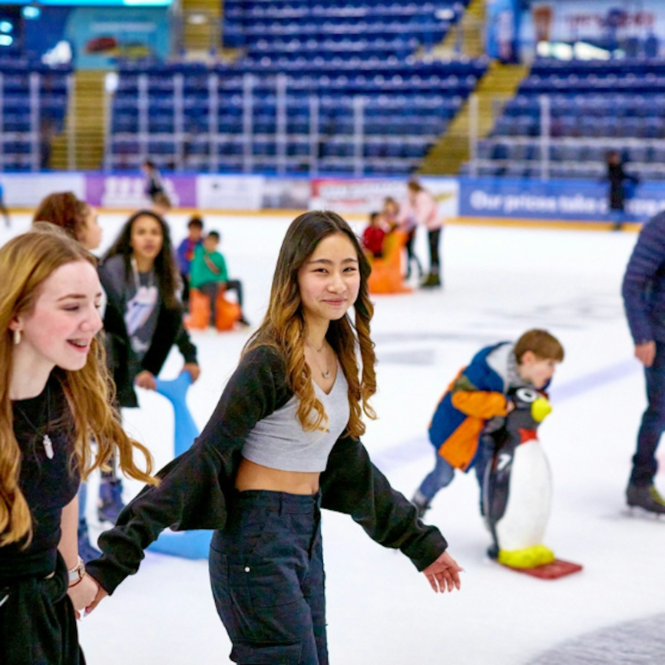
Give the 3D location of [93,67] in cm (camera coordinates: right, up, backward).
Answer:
(-600, 666, -2970)

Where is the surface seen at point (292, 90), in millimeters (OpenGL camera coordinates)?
(-873, 5236, -25578)

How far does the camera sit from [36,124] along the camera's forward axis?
24.3 metres

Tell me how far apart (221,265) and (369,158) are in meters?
13.8

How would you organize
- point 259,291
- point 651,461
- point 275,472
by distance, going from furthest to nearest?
point 259,291 → point 651,461 → point 275,472

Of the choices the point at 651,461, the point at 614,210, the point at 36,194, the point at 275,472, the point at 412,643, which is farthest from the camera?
the point at 36,194

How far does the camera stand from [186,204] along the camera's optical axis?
23.3 m

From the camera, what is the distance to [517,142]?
2147 centimetres

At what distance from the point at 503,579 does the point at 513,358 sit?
2.48ft

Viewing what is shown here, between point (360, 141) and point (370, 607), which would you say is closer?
point (370, 607)

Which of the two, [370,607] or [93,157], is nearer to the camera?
[370,607]

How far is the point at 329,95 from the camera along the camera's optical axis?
25.3 meters

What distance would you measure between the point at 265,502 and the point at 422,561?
39cm

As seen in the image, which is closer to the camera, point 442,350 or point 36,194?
point 442,350

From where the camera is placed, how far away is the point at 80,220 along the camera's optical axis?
3.94 meters

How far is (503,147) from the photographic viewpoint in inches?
853

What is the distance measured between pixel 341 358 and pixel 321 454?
21 centimetres

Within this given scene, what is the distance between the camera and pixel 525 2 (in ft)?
90.8

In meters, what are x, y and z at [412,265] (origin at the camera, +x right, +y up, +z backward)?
(0.99, 0.83, -14.77)

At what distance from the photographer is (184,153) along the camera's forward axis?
24.1 metres

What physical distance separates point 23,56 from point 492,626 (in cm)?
2969

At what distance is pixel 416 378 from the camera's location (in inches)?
296

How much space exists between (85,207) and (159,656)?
5.09ft
